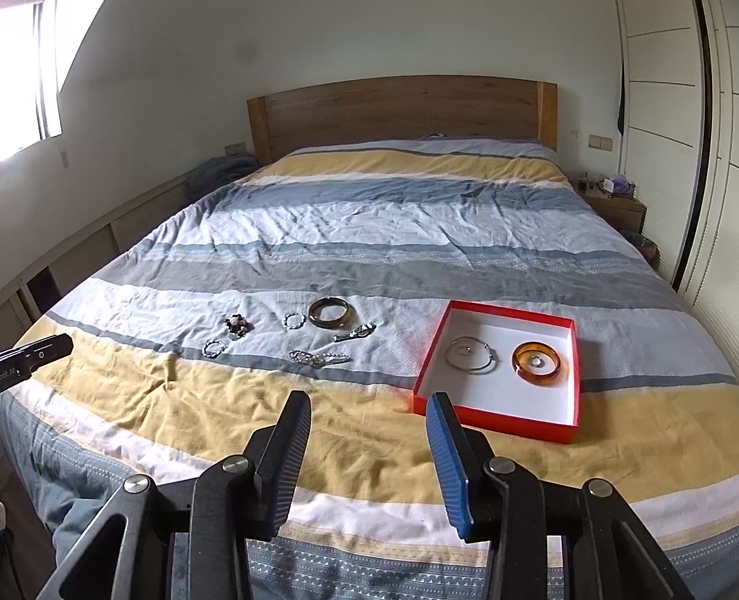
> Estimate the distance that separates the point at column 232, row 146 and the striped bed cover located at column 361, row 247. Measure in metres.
about 1.77 metres
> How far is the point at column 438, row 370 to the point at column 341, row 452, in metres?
about 0.18 metres
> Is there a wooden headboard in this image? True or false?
true
